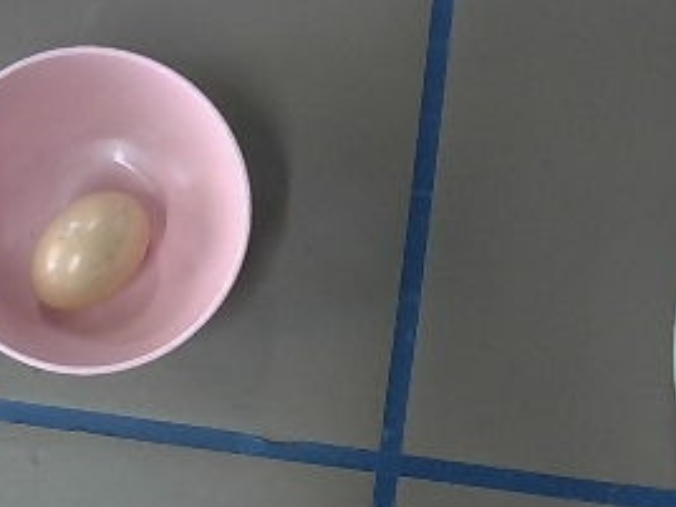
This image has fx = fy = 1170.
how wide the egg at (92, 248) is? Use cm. The width across the egg at (92, 248) works out to 4.3 cm.
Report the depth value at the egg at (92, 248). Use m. The egg at (92, 248) appears at a camera distance of 0.501 m.
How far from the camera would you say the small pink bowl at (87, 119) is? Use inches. The depth of the small pink bowl at (87, 119) is 20.2 in.
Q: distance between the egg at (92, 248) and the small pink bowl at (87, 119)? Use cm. Taking depth into account, the egg at (92, 248) and the small pink bowl at (87, 119) are 5.8 cm apart.
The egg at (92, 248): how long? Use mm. Based on the photo, the length of the egg at (92, 248) is estimated at 60 mm.
